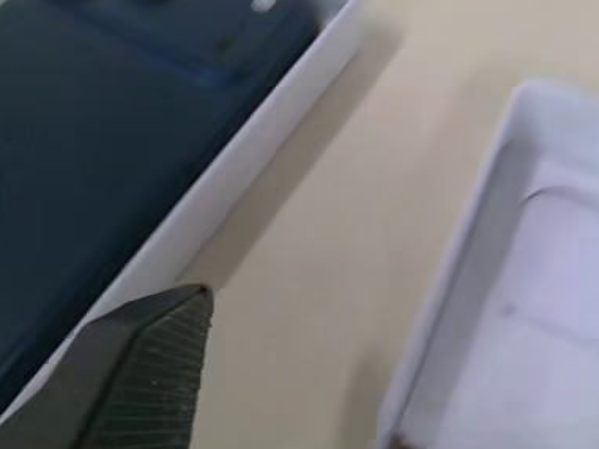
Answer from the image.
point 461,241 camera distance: 17.0 cm
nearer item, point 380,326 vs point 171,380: point 171,380
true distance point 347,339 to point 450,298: 3.0 cm
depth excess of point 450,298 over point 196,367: 7.2 cm
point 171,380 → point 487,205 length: 12.4 cm
